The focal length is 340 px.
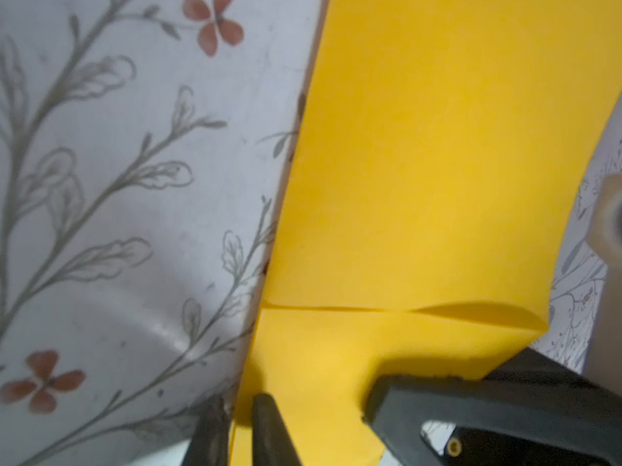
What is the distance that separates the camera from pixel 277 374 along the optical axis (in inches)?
4.00

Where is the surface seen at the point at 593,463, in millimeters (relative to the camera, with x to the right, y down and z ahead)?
(79, 62, 119)

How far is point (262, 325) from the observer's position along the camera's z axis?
94 mm

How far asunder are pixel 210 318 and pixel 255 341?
0.056 feet

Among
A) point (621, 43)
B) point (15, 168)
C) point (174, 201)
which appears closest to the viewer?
point (15, 168)

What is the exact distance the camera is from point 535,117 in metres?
0.120

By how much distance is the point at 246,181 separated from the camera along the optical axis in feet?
0.252

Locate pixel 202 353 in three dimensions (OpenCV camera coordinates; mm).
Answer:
(-28, 29, 85)

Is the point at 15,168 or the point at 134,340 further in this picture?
the point at 134,340

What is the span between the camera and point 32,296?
5.4 centimetres

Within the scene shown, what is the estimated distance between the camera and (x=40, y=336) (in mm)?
57

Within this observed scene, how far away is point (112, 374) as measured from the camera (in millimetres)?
70

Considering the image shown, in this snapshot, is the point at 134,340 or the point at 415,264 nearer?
the point at 134,340

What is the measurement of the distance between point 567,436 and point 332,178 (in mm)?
96

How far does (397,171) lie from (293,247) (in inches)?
1.36

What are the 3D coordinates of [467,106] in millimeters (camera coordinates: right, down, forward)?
(42, -33, 103)

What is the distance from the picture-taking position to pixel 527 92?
115 millimetres

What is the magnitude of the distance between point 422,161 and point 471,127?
1.8cm

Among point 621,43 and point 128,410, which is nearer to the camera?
point 128,410

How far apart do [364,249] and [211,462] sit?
6.2 cm

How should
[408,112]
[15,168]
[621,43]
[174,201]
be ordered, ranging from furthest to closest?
[621,43], [408,112], [174,201], [15,168]

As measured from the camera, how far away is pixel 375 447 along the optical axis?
147mm

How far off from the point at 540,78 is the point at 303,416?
0.122 metres
